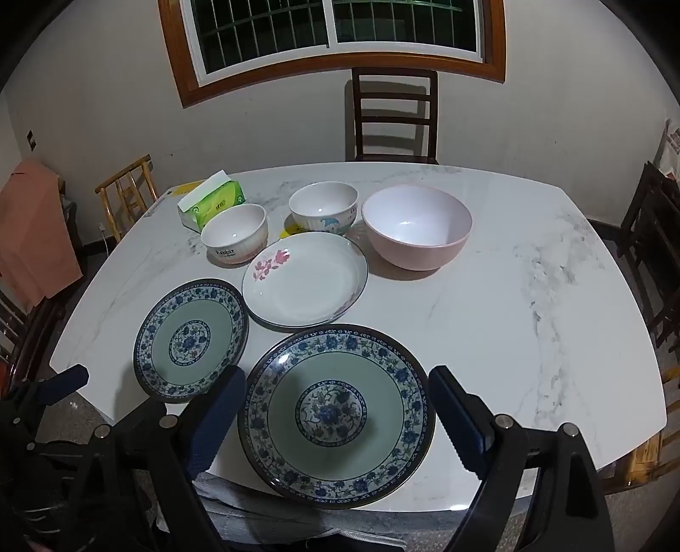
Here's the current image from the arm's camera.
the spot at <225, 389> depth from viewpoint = 89mm
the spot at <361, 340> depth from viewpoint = 284mm
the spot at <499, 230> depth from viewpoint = 407mm
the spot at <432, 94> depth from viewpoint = 763mm
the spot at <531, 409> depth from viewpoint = 213mm
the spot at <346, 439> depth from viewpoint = 227mm
